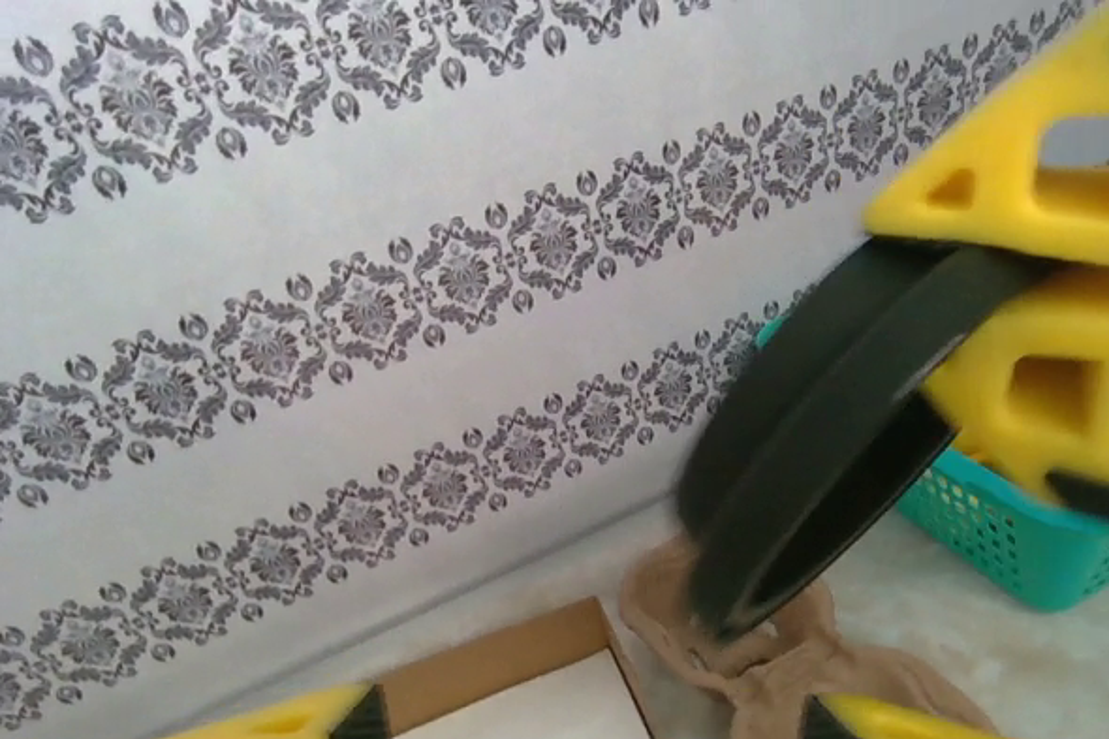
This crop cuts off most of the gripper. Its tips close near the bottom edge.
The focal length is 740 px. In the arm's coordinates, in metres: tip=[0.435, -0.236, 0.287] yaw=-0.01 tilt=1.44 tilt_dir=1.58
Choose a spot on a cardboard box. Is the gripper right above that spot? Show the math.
Cardboard box: pixel (440, 685)
Where the gripper would land: below the image
Error right in the image ~ -0.134 m
Error up in the image ~ 0.214 m
Image right, in the arm's axes = (cos(yaw), sin(yaw)) = (cos(-0.01), sin(-0.01)) = (1.000, -0.010)
Image up, in the arm's axes = (-sin(yaw), cos(yaw)) = (0.010, 1.000)
Move = error right * image right + error up * image up = -0.134 * (1.000, -0.010) + 0.214 * (0.010, 1.000) = (-0.132, 0.215) m
Target = tip + move = (0.435, -0.236) + (-0.132, 0.215) = (0.303, -0.021) m
Distance to move = sqrt((-0.132)**2 + 0.215**2) = 0.252 m
Lined up (within 0.02 m)? 0.252 >= 0.02, so no
